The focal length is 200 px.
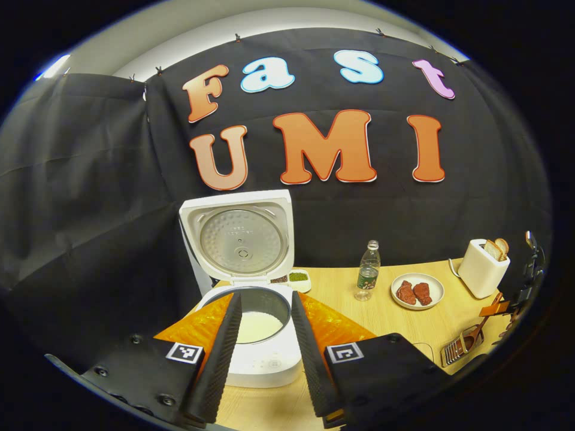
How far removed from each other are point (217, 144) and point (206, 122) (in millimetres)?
154

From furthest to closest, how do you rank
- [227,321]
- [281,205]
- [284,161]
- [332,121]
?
[284,161]
[332,121]
[281,205]
[227,321]

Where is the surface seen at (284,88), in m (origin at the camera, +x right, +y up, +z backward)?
(0.011, 0.586, -0.617)

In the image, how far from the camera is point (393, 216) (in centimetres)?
64.2

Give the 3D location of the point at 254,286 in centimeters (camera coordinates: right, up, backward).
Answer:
(-8.3, -21.2, -46.5)

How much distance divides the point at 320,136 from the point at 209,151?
0.528 m

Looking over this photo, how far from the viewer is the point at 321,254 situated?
79.2cm

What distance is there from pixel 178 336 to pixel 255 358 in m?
0.269

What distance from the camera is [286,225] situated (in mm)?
399

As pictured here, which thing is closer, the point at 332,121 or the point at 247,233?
the point at 247,233

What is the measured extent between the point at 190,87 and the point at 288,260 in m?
1.072

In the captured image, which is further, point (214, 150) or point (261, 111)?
point (214, 150)

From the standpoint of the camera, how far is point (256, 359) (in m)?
0.237

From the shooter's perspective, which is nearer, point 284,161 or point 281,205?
point 281,205

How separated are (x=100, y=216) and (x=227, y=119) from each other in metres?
0.751

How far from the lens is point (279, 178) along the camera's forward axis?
0.756m

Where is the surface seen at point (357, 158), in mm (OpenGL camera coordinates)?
(257, 230, -628)

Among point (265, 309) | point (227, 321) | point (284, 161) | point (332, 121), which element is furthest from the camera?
point (284, 161)

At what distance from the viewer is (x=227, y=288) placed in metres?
0.455

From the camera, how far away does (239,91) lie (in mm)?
672

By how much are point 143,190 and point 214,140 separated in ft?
1.544

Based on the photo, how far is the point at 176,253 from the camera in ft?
3.146

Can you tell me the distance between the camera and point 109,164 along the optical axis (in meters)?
0.559
